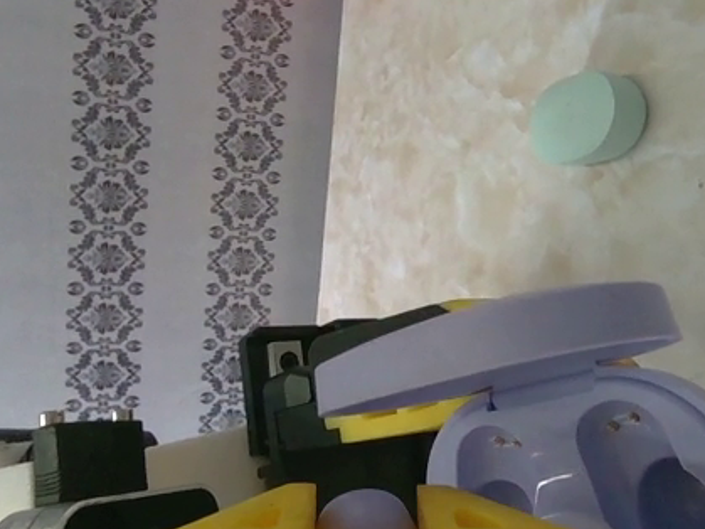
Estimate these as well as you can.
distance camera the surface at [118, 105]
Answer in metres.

0.63 m.

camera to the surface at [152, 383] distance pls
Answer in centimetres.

68 cm.

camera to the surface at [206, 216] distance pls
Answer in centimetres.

68 cm.

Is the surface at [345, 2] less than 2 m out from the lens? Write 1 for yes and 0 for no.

1

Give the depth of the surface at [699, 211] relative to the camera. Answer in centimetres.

27 cm.

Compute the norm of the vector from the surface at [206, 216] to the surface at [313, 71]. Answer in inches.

7 in.

